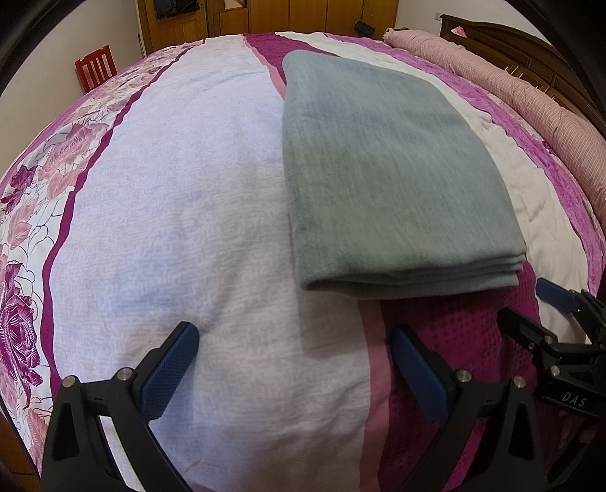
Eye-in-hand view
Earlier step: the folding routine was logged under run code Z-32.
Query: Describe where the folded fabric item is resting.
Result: It is lying on top of the bed cover.
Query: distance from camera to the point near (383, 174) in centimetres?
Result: 9.2 cm.
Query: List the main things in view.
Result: A bed with a patterned cover, a folded grey-green cloth, a long pink bolster, a red chair, wooden furniture and black gripper parts are in view.
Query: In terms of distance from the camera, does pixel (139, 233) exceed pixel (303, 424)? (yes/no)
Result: Yes.
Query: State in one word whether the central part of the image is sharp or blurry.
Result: Sharp
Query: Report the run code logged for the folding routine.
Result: The folding routine was logged under run code Z-32.
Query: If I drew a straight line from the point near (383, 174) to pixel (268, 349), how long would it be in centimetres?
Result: 9.0 cm.
